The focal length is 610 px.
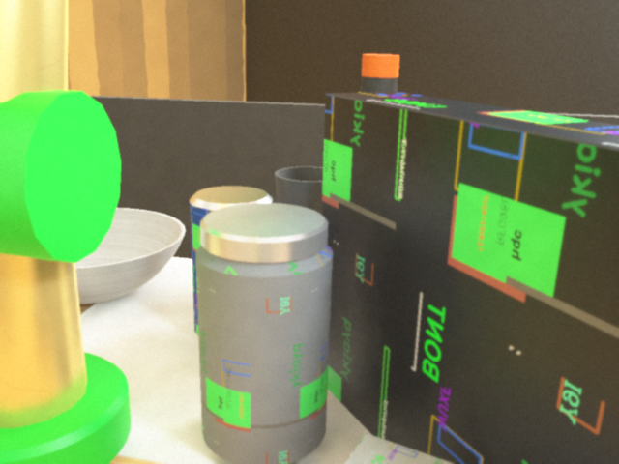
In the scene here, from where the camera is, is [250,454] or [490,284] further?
[250,454]

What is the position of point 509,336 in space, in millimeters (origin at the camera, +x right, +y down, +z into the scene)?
(89, 47, 271)

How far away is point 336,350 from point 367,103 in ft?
0.57

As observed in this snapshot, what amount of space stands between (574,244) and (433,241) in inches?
3.40

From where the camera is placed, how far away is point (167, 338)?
0.51 m

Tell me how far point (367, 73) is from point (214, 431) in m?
0.30

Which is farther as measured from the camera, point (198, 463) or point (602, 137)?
point (198, 463)

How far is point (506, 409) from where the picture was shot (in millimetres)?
278

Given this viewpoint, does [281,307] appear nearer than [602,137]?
No

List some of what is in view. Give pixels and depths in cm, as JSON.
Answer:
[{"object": "jar", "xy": [263, 331], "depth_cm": 32.6}]

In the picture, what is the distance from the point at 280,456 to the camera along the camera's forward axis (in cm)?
35.3

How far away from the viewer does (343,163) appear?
1.254ft

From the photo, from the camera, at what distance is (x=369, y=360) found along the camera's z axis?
383 millimetres

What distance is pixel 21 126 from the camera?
27.9 cm

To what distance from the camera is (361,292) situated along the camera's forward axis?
38.2 cm

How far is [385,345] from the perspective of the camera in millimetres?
364

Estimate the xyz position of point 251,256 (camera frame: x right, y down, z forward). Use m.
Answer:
(-0.030, 0.013, 0.316)

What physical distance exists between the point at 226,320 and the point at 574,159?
0.19 metres
